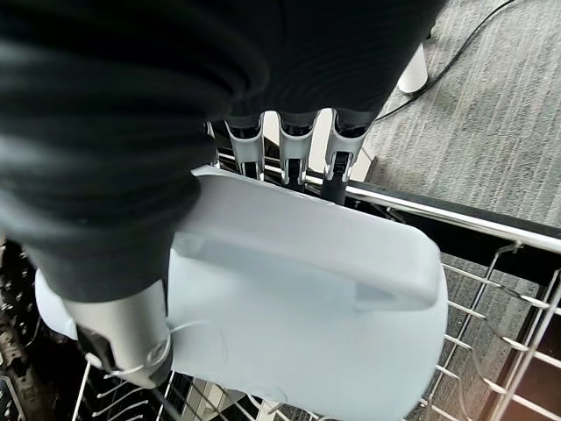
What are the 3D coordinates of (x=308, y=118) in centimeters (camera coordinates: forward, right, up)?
(11.5, 1.7, 4.4)

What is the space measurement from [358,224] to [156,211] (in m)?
0.064

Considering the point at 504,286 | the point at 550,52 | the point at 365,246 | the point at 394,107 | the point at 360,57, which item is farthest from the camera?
the point at 394,107

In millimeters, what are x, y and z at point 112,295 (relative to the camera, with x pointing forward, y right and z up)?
(69, -38, -17)

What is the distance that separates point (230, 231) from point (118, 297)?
3.3 centimetres

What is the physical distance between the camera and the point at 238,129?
0.423 feet

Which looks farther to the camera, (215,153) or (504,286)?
(504,286)

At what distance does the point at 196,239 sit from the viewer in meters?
0.083

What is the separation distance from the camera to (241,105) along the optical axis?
0.074 m

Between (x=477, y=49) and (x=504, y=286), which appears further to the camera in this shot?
(x=477, y=49)

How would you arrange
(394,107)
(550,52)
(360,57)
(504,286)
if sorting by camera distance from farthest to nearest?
(394,107), (550,52), (504,286), (360,57)

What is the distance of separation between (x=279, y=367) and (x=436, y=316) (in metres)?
0.066

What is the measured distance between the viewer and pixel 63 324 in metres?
0.112

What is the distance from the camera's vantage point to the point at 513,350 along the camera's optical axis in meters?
0.173

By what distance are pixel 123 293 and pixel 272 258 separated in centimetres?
4.2

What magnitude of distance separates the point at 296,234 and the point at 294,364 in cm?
6.0

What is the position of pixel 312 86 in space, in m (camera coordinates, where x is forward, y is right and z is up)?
(0.072, 0.012, 0.036)

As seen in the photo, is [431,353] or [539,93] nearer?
[431,353]

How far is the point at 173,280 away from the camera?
0.335ft

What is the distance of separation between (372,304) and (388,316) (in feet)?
0.056

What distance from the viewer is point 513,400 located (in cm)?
16.1

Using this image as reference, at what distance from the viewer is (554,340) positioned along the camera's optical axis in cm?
15.1

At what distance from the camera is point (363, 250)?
0.086m
